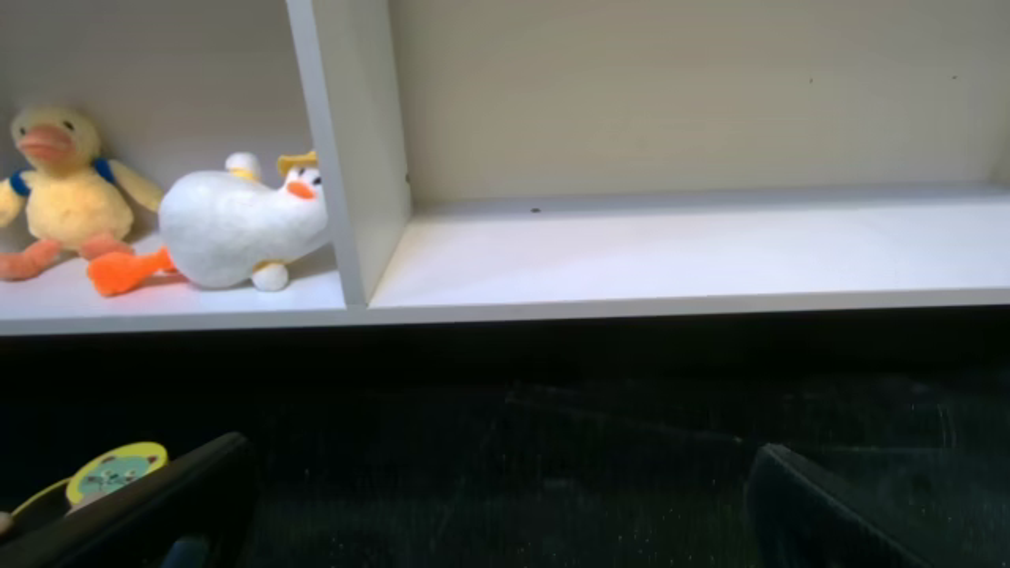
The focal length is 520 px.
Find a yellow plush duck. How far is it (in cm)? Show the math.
Location: (79, 210)
Edges: (81, 115), (81, 254)
Apparent size = 254 − 115 = 139 px
Actual size ≈ 10.6 cm
Depth = focal length × actual size ÷ apparent size = 520 × 10.6 ÷ 139 = 39.7 cm
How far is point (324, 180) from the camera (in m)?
0.278
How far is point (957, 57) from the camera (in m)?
0.423
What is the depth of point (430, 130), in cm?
44.1
